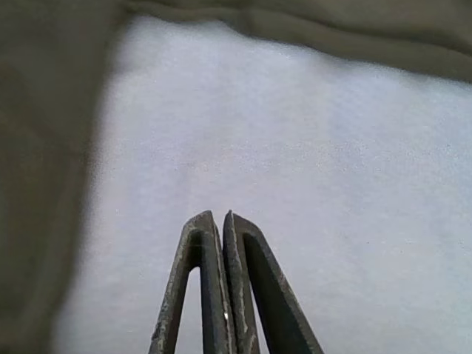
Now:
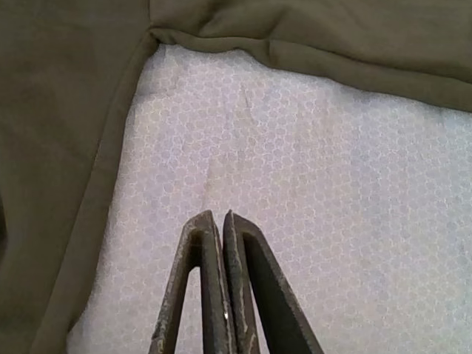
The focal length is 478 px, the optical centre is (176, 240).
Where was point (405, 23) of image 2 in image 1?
out of view
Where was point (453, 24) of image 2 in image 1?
out of view
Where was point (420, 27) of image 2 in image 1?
out of view
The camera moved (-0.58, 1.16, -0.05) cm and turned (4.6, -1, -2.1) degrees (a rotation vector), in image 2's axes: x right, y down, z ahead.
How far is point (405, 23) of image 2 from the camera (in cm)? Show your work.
In image 1: out of view, so can't triangulate
Estimated depth ≈ 33.7 cm
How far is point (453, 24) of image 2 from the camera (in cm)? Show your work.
In image 1: out of view, so can't triangulate
Estimated depth ≈ 33.9 cm
